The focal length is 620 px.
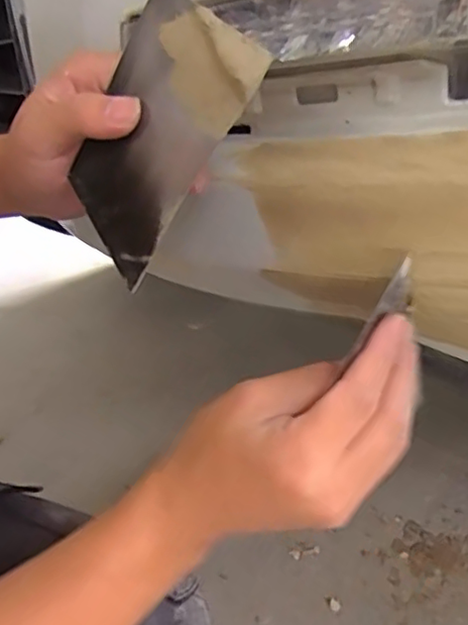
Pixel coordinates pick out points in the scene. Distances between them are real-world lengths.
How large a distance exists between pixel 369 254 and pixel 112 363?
3.396ft

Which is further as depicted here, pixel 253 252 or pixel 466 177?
pixel 253 252

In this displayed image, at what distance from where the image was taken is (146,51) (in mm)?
293

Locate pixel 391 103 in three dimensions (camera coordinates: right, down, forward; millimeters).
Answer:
(77, -102, 298)

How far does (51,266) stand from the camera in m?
1.994

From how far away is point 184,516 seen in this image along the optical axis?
0.962 ft

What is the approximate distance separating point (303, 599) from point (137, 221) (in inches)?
23.28

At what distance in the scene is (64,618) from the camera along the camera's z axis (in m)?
0.284

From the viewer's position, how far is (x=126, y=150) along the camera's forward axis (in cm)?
30.1

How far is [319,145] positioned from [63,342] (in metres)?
1.136

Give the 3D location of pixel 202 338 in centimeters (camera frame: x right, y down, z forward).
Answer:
(-7.0, 5.8, 136.7)

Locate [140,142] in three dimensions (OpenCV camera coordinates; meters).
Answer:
(-0.044, -0.081, 0.296)

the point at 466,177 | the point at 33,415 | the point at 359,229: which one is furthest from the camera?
the point at 33,415

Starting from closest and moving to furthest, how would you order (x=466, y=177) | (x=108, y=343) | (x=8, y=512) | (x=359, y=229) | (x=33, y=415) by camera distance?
1. (x=466, y=177)
2. (x=359, y=229)
3. (x=8, y=512)
4. (x=33, y=415)
5. (x=108, y=343)

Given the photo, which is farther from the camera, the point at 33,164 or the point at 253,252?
the point at 253,252

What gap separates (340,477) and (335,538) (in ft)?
1.936

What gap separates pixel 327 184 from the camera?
30.4 centimetres

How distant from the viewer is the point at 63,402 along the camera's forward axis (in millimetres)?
1183

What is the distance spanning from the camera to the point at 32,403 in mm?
1195

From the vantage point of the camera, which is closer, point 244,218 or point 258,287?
point 244,218

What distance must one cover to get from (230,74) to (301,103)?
0.077 m

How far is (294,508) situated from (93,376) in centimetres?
102.3

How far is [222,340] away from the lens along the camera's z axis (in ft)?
4.430
